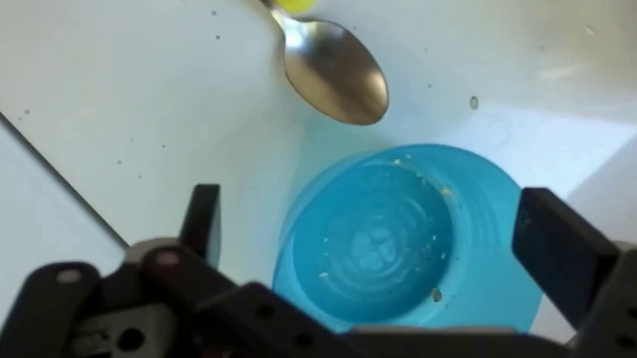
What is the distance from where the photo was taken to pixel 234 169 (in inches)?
9.78

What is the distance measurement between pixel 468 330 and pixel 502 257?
17.6 centimetres

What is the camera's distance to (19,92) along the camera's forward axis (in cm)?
21.5

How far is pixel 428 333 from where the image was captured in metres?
0.100

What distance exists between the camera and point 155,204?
242 millimetres

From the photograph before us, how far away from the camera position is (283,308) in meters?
0.094

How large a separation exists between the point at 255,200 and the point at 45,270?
0.153 metres

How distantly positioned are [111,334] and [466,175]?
0.184 m

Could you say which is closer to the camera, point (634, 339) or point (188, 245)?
point (634, 339)

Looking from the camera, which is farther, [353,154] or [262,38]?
[353,154]

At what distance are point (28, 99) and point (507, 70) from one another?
0.221m

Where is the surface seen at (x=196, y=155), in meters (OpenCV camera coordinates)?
(-0.055, -0.010, 0.242)

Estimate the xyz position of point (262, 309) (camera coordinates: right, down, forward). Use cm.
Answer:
(-0.9, 2.2, 9.3)

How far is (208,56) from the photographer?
233mm

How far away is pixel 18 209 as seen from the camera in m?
0.225

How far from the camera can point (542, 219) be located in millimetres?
152

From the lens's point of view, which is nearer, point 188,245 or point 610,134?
point 188,245

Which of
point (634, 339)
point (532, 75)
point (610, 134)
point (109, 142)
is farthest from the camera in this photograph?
point (610, 134)

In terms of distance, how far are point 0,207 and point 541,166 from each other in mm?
260

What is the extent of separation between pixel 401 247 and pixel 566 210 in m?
0.137

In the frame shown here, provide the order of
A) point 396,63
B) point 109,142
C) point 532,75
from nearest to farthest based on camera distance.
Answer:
point 109,142 → point 396,63 → point 532,75

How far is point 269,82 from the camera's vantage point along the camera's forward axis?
243mm

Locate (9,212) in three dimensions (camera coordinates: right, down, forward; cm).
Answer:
(-13.2, 1.4, 22.4)
